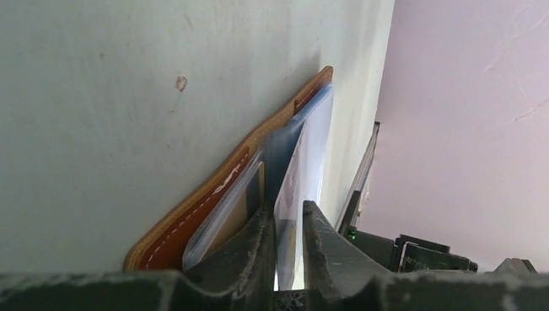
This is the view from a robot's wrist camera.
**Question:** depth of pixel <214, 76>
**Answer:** Somewhere near 0.105 m.

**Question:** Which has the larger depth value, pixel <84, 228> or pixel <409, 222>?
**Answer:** It's pixel <409, 222>.

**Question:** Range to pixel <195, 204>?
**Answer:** About 0.103 m from the camera.

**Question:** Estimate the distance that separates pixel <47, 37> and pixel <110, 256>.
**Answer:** approx 0.046 m

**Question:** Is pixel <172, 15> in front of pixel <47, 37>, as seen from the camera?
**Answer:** no

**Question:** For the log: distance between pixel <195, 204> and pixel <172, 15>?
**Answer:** That's roughly 0.050 m.

